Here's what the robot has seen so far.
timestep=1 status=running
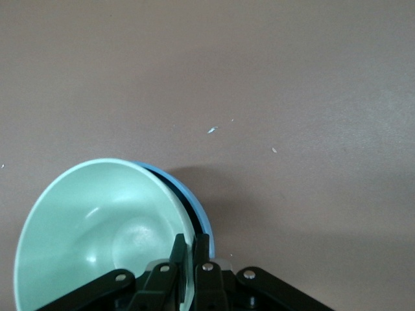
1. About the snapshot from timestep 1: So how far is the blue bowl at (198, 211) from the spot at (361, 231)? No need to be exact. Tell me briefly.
Around 14 centimetres.
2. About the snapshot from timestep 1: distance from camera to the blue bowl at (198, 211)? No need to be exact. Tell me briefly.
That's 17 centimetres.
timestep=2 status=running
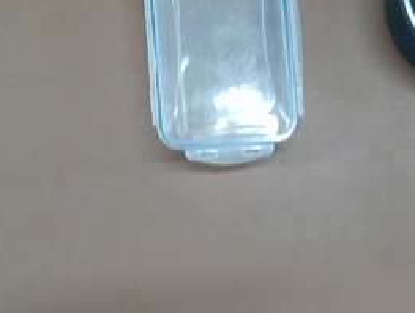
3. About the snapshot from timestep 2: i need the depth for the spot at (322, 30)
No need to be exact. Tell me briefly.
The depth is 64 centimetres.
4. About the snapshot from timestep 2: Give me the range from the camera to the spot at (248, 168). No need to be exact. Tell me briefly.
It's about 64 centimetres away.
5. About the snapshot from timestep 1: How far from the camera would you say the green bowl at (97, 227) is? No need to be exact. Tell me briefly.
Its depth is about 20 centimetres.
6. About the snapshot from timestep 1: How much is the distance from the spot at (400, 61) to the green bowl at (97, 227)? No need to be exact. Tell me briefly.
Approximately 28 centimetres.
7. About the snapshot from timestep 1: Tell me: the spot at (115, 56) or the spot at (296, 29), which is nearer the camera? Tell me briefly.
The spot at (296, 29), it seems.
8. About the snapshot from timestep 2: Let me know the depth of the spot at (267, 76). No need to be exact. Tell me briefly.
58 centimetres, roughly.
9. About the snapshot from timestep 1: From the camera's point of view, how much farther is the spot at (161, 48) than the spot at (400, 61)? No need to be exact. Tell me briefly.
About 4 centimetres.
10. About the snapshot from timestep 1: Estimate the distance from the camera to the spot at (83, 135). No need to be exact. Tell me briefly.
It's about 26 centimetres away.
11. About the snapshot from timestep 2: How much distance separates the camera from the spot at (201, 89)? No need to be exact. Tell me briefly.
58 centimetres, roughly.
